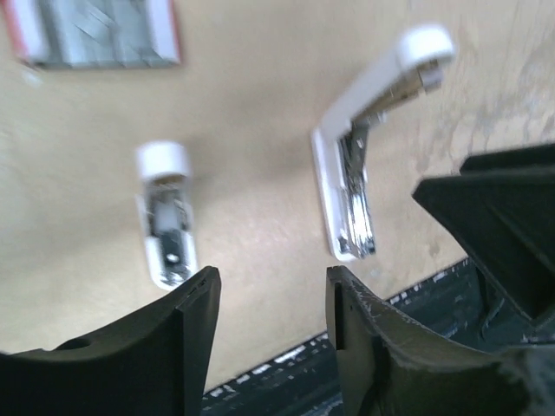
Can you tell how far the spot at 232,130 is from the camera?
Approximately 245 millimetres.
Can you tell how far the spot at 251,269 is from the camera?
Approximately 266 millimetres.
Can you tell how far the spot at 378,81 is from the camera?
Approximately 181 millimetres.
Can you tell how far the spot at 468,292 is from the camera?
Approximately 351 millimetres.
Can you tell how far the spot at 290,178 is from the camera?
Approximately 266 millimetres.
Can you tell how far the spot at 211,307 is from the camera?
Approximately 132 millimetres.
